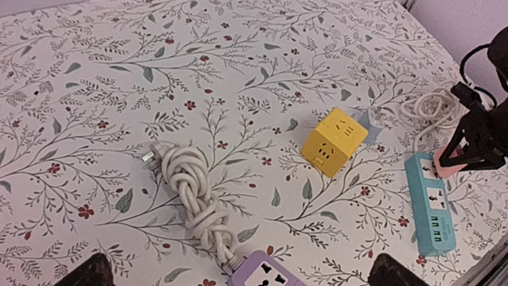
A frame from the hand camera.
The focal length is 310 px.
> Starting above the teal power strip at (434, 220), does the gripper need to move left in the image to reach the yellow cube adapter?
yes
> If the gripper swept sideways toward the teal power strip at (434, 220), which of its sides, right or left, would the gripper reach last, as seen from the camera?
right
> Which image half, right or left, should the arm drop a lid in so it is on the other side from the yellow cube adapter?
left
